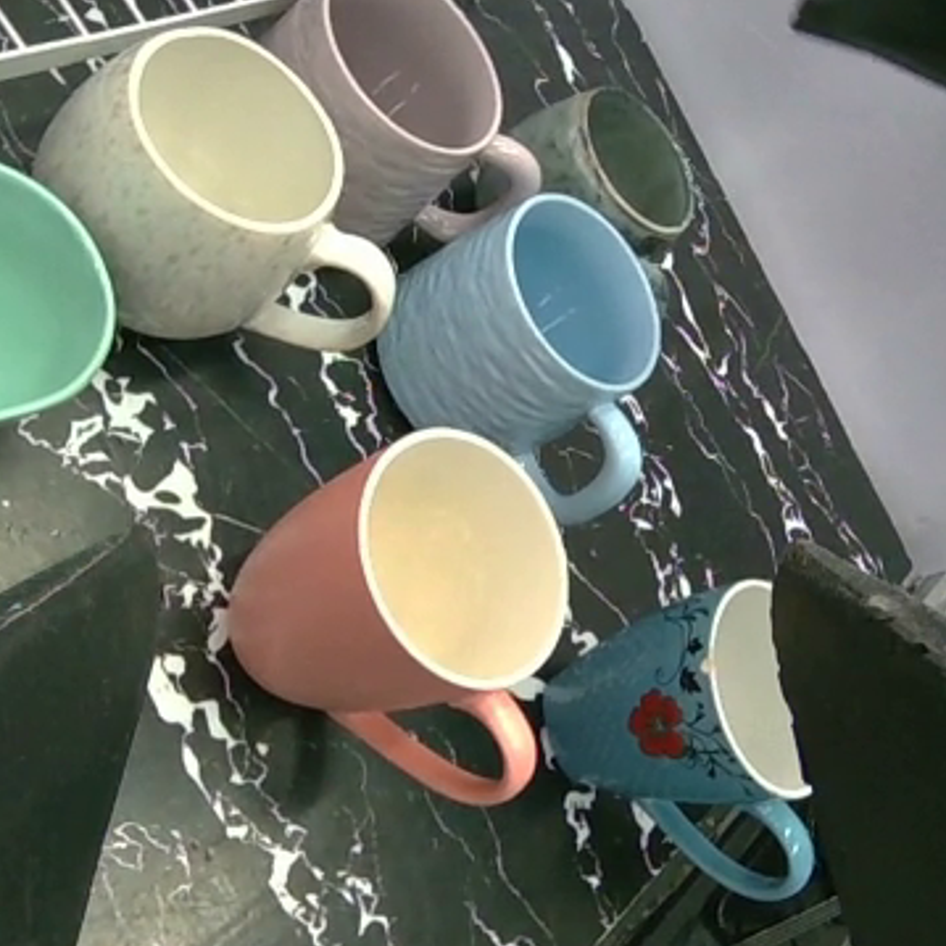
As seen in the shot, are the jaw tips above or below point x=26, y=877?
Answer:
above
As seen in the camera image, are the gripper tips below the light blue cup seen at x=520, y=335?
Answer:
yes
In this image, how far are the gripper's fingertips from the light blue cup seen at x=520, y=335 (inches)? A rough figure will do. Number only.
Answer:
10
